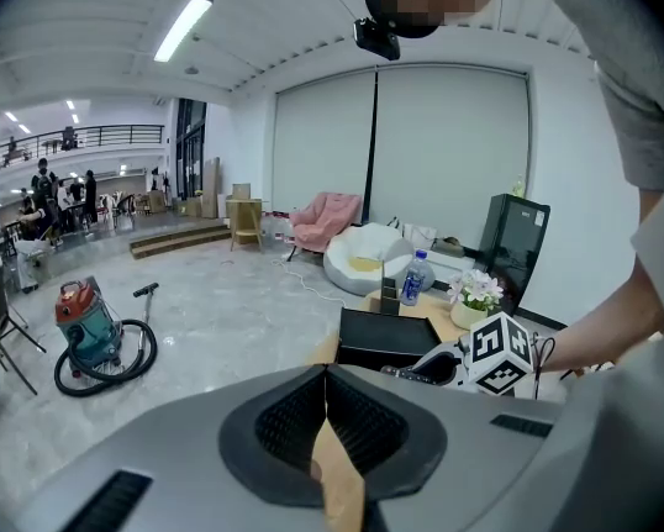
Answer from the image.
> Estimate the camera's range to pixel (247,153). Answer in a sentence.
Seen from the camera, pixel (247,153) lies at a depth of 287.5 centimeters.
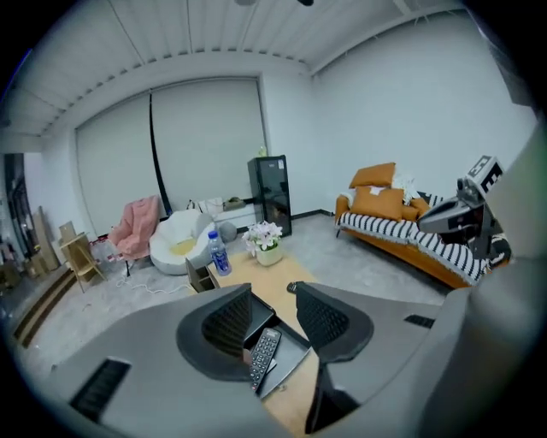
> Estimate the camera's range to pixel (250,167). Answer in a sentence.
Seen from the camera, pixel (250,167) lies at a depth of 157.5 centimeters.
